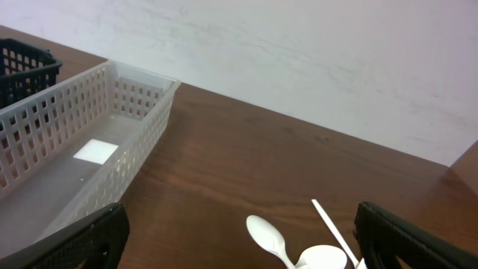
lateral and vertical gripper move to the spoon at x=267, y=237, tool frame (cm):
right: 3.7, down: 16.5
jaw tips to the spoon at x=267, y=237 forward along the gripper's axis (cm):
14.2
